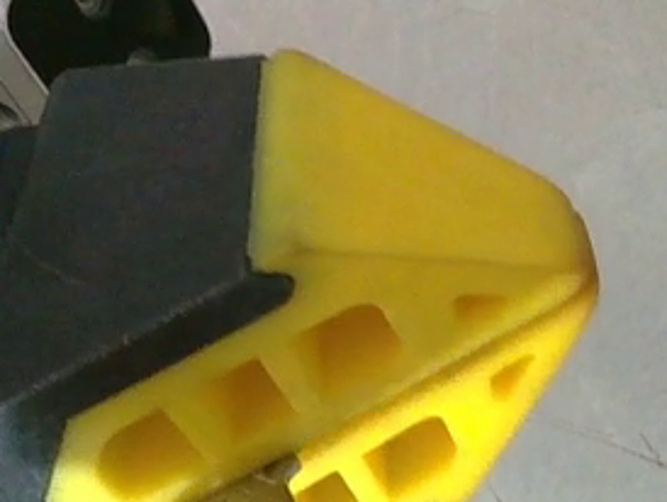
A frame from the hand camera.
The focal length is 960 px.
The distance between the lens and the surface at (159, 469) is ten centimetres.
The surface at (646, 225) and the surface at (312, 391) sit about sixteen centimetres from each other.
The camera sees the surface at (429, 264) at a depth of nine centimetres.
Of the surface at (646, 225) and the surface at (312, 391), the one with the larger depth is the surface at (646, 225).
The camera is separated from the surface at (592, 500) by twenty-three centimetres.
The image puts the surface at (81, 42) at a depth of sixteen centimetres.
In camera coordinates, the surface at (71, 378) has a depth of nine centimetres.
